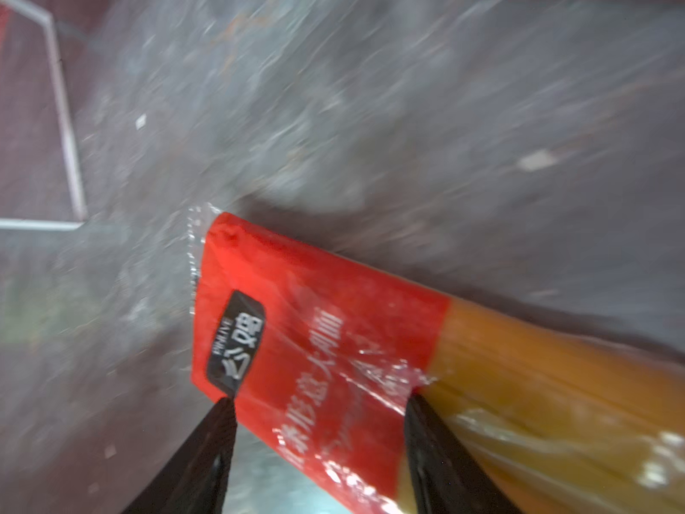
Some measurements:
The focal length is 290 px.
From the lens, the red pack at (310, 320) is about 0.105 m away.
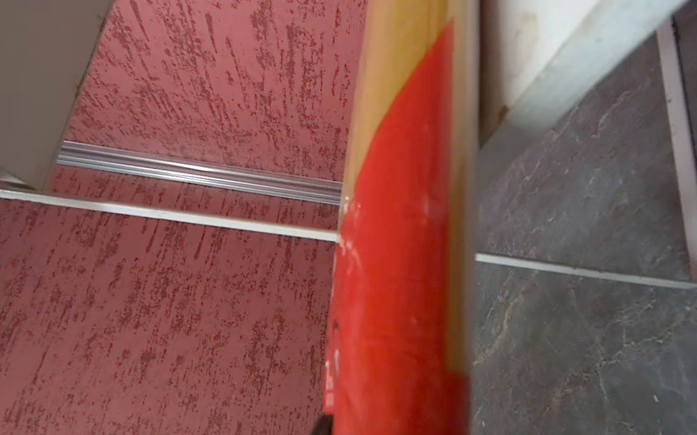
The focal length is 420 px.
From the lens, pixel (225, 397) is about 0.733 m away.
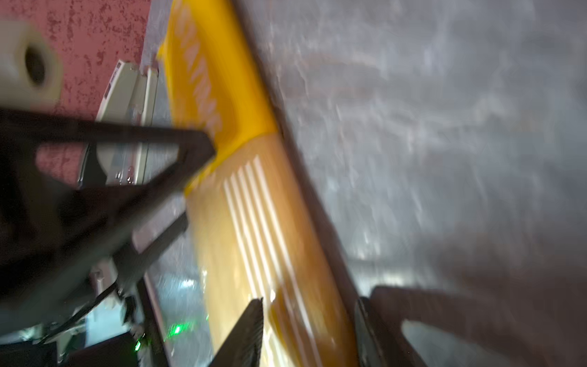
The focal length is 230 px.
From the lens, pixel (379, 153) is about 0.092 m away.
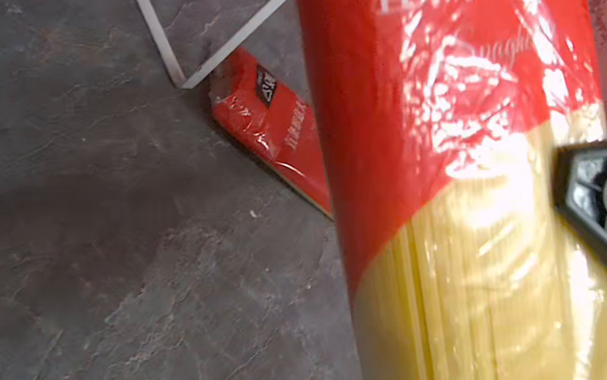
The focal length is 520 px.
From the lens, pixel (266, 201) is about 0.401 m away.
